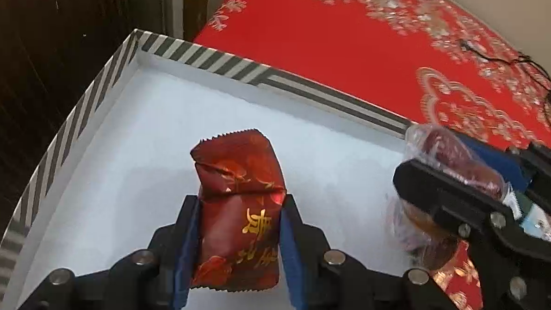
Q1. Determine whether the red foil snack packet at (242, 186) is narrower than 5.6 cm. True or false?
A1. True.

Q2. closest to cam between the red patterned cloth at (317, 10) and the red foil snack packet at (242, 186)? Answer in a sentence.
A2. For the red patterned cloth at (317, 10) versus the red foil snack packet at (242, 186), closer to the camera is the red foil snack packet.

